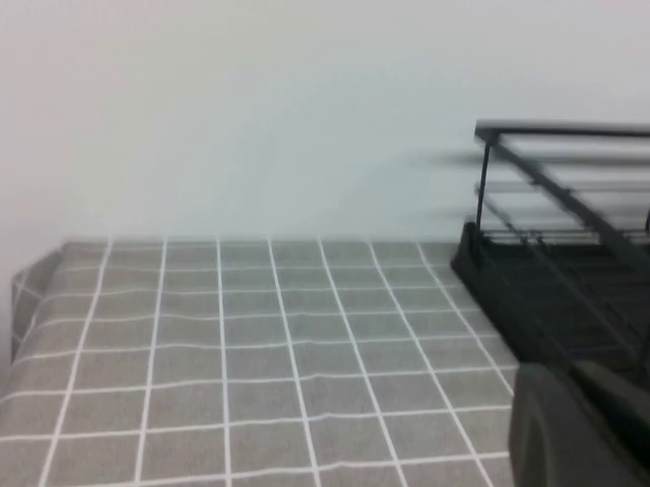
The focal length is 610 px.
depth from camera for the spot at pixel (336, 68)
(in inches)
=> 20.7 inches
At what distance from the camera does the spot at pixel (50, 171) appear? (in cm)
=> 53.9 centimeters
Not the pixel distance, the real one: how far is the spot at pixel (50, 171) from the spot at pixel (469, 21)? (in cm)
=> 38.2 centimeters
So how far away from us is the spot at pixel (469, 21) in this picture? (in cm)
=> 51.9 centimeters
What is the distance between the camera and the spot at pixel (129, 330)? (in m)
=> 0.464 meters
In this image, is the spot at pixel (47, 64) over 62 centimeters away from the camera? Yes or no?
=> no
